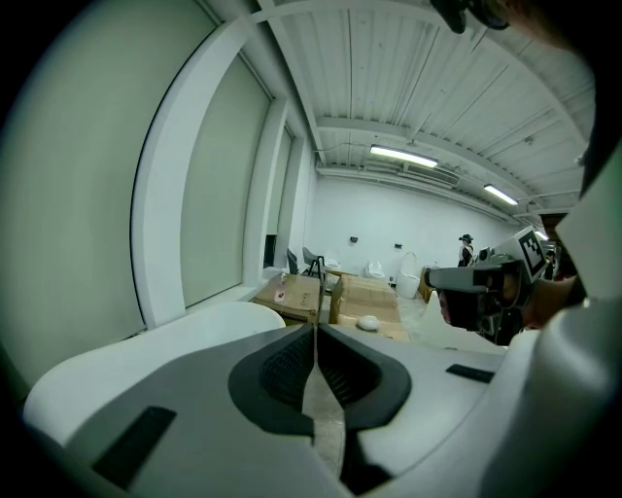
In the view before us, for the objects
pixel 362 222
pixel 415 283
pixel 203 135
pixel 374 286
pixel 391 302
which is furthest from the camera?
pixel 362 222

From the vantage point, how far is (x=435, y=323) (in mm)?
1428

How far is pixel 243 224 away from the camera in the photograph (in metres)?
1.43

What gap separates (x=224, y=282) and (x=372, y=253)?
10.720ft

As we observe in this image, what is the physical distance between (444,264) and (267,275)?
14.279 feet

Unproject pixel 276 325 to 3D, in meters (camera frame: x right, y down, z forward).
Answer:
(-0.231, 0.478, 0.868)

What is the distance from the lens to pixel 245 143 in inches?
45.22

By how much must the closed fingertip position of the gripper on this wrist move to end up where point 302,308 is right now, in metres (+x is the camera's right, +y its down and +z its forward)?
(-0.081, 0.378, 0.936)

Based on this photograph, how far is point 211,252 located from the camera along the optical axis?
1.07 metres

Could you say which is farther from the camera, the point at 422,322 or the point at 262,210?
the point at 422,322

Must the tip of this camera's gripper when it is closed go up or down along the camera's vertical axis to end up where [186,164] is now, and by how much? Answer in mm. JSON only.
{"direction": "up", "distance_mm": 506}

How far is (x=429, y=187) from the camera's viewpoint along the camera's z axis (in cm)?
262.5

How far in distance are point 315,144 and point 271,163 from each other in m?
2.02

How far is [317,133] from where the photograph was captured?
6.859ft

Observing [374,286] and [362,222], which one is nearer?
[374,286]

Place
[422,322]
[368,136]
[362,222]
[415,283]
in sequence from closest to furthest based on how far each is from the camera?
1. [422,322]
2. [368,136]
3. [415,283]
4. [362,222]

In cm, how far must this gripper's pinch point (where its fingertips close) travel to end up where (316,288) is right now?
140.4

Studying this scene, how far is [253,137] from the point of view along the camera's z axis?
4.020ft

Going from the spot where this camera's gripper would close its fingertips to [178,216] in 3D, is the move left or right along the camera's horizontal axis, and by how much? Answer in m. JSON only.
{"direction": "left", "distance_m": 0.712}

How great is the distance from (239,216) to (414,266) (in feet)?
12.25

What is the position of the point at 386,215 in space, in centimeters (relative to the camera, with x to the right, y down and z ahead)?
(183.3, -88.2, 338.2)

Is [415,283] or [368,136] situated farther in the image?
[415,283]

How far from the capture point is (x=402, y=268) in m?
3.20

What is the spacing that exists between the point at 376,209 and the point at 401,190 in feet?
2.83

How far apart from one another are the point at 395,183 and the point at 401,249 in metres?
1.68

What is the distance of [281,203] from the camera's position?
224.6cm

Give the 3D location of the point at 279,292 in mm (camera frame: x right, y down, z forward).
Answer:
(-255, 319, 1088)
